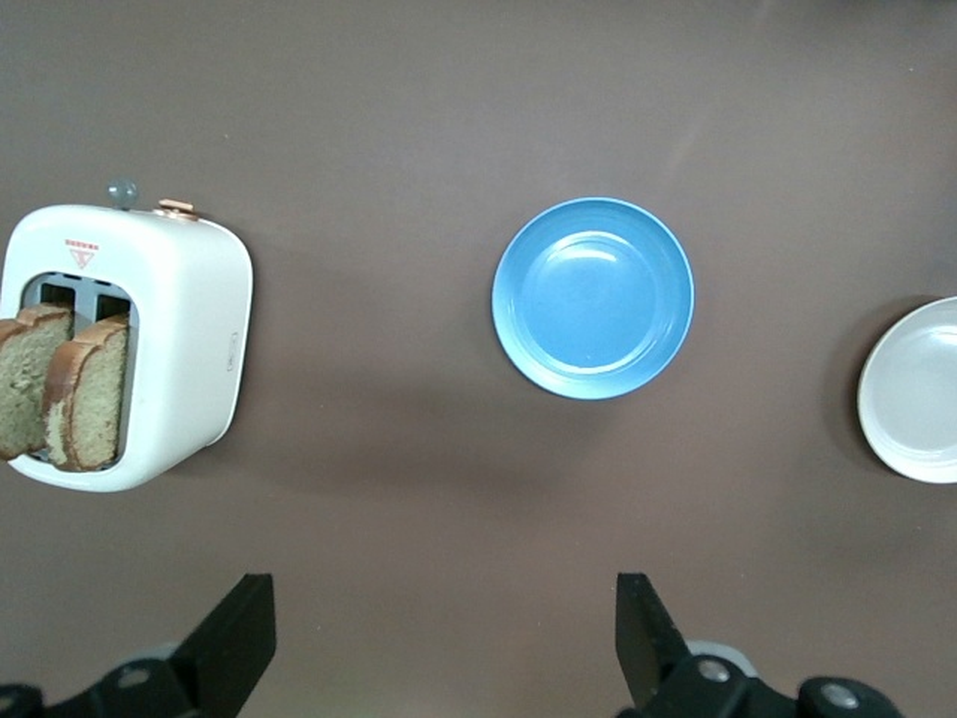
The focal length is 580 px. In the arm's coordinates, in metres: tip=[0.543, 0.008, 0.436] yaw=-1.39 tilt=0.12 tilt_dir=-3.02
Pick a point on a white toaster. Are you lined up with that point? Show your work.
White toaster: at (165, 265)
Going straight down, the gripper lands at: (476, 337)
Gap right in the picture ≈ -0.232 m
Gap up in the picture ≈ 0.085 m
Picture right, in the arm's axes = (cos(yaw), sin(yaw)) = (cos(-1.39), sin(-1.39)) = (0.180, -0.984)
Picture up, in the arm's axes = (-sin(yaw), cos(yaw)) = (0.984, 0.180)
Move = gap right · picture right + gap up · picture up = -0.232 · (0.180, -0.984) + 0.085 · (0.984, 0.180) = (0.042, 0.244) m
Target = tip + move = (0.543, 0.008) + (0.042, 0.244) = (0.585, 0.252) m
Length of the move = √(0.042² + 0.244²) = 0.248 m
Lined up (within 0.02 m)? 0.248 ≥ 0.02, so no
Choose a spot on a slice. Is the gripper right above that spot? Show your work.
Slice: at (87, 367)
Going straight down, the gripper lands at: (476, 337)
Gap right in the picture ≈ -0.265 m
Gap up in the picture ≈ 0.018 m (measured parallel to the ground, though from here the point appears below the landing spot)
Picture right, in the arm's axes = (cos(yaw), sin(yaw)) = (cos(-1.39), sin(-1.39)) = (0.180, -0.984)
Picture up, in the arm's axes = (-sin(yaw), cos(yaw)) = (0.984, 0.180)
Move = gap right · picture right + gap up · picture up = -0.265 · (0.180, -0.984) + 0.018 · (0.984, 0.180) = (-0.030, 0.264) m
Target = tip + move = (0.543, 0.008) + (-0.030, 0.264) = (0.513, 0.272) m
Length of the move = √((-0.030)² + 0.264²) = 0.266 m
Lined up (within 0.02 m)? 0.266 ≥ 0.02, so no
